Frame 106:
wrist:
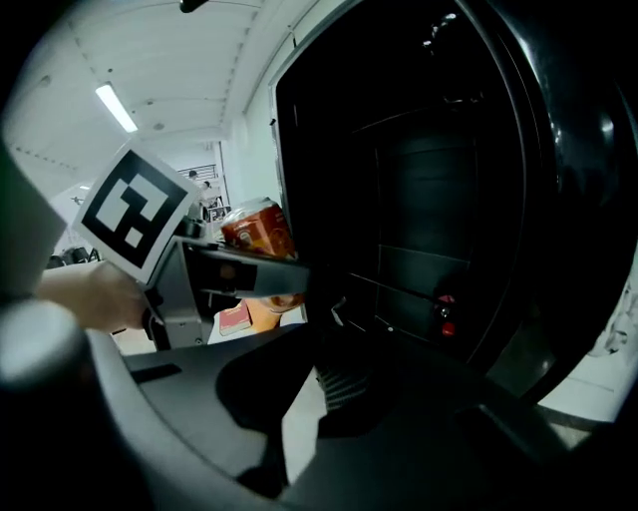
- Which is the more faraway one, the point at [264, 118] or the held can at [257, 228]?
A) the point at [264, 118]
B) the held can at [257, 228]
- A)
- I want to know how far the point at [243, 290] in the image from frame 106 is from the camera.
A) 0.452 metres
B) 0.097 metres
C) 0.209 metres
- B)
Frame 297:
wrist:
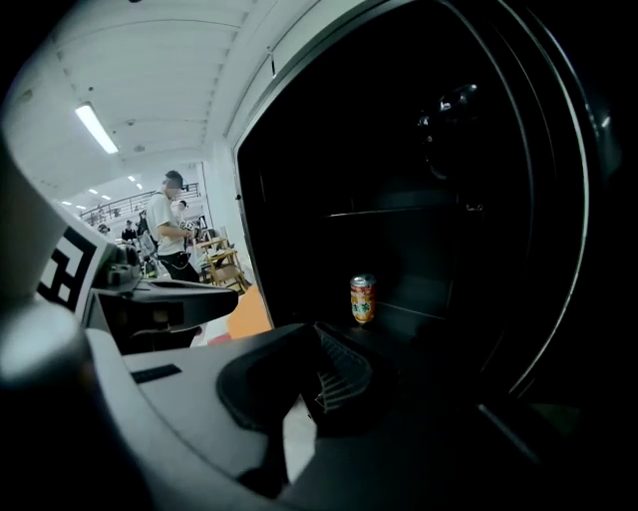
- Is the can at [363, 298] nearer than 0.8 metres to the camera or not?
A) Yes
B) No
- A)
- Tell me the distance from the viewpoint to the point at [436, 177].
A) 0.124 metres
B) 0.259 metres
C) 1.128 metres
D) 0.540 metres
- B)
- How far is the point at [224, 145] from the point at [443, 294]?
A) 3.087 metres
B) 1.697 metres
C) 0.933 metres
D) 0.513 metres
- A)
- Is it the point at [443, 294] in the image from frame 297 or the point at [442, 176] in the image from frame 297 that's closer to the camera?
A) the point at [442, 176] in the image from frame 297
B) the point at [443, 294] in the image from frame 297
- A)
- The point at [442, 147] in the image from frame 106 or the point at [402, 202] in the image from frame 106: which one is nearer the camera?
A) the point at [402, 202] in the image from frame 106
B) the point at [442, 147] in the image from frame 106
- B)
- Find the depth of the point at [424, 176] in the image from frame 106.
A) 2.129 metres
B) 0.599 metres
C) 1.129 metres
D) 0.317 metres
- D)
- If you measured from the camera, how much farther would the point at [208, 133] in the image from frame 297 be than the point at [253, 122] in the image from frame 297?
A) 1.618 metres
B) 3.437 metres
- A)
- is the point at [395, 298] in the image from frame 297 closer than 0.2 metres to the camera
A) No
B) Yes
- A)
